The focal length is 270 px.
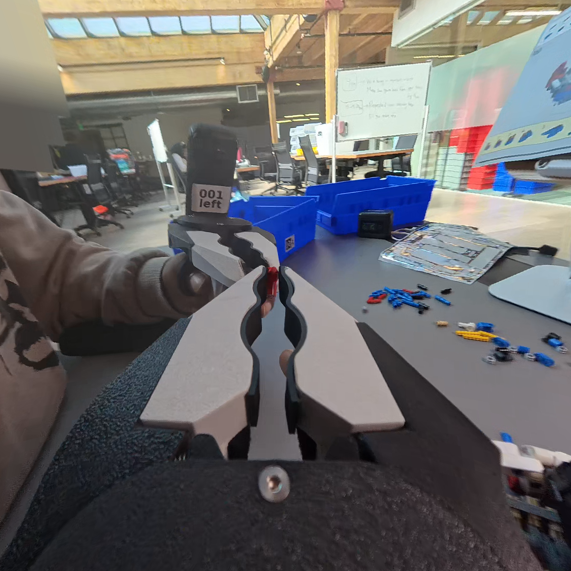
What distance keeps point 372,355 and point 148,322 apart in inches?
13.67

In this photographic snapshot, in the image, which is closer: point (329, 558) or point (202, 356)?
point (329, 558)

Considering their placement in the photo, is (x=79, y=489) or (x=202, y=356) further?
(x=202, y=356)

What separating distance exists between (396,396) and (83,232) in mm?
5099

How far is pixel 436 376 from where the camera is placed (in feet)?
0.87

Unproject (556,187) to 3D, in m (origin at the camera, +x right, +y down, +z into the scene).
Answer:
(3.739, -1.352, 3.951)

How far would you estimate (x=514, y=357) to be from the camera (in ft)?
0.92

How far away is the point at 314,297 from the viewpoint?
108mm

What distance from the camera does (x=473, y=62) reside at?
4062 millimetres

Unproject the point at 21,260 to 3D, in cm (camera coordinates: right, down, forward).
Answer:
(-30.4, -2.8, 30.2)

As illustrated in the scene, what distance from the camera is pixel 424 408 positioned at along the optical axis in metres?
0.07

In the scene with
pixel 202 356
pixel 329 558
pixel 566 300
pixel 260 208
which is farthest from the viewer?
pixel 260 208

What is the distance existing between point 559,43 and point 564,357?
1.283ft

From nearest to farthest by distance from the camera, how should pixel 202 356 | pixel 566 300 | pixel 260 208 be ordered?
1. pixel 202 356
2. pixel 566 300
3. pixel 260 208

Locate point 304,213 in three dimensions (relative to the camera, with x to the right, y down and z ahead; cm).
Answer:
(4.0, -15.8, 61.1)

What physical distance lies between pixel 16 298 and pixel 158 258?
0.14 m

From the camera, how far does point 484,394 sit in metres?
0.24

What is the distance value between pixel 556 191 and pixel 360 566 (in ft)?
17.71

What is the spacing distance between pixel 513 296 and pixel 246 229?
0.37 metres

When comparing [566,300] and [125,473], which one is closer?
[125,473]

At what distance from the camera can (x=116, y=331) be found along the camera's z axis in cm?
35.2

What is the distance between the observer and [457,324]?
0.34 meters

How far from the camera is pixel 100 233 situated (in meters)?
4.04
